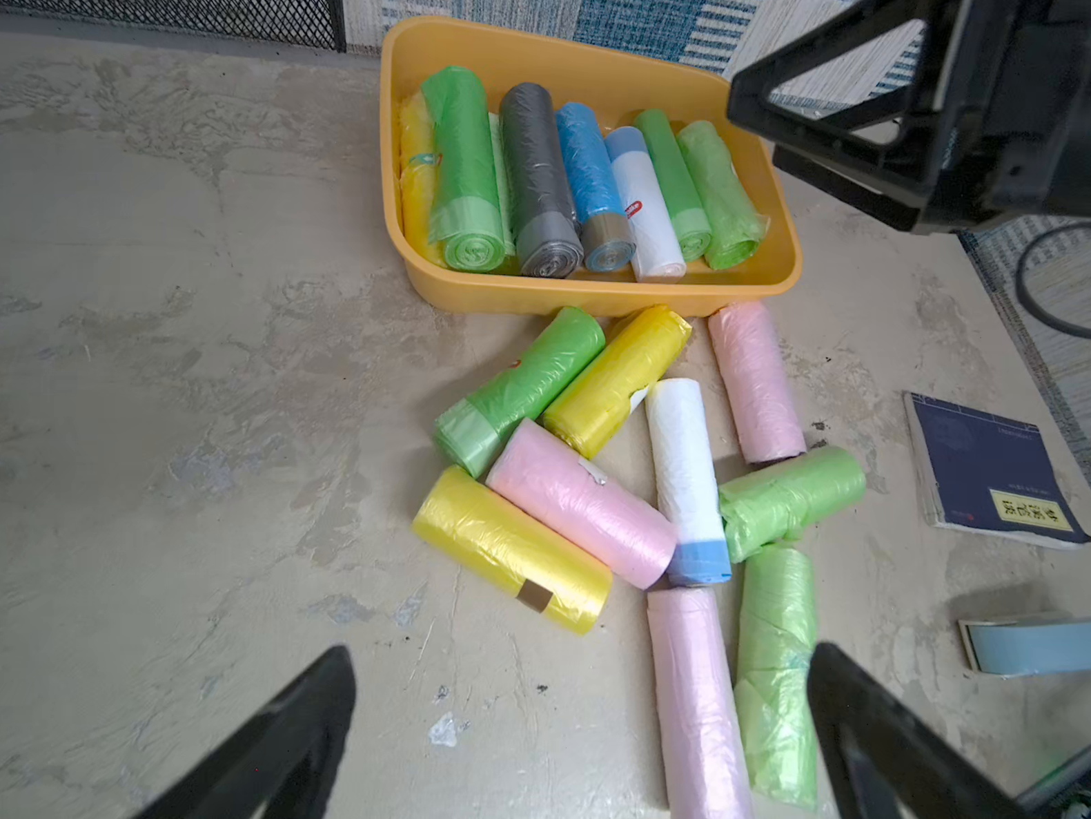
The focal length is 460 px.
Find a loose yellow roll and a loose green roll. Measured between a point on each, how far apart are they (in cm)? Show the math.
Loose yellow roll: pixel (618, 377), depth ≈ 34.8 cm
Loose green roll: pixel (516, 393), depth ≈ 32.8 cm
Offset across the image ≈ 7.4 cm
Depth offset = 34.8 - 32.8 = 2.0 cm
Straight-line distance = √(offset across the image² + depth offset²) = √(7.4² + 2.0²) = 7.7 cm
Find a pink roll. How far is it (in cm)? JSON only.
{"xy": [580, 501], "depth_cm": 30.4}
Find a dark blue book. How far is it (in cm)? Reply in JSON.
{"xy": [983, 463], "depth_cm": 47.7}
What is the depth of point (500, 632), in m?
0.31
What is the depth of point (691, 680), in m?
0.30
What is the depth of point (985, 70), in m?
0.13
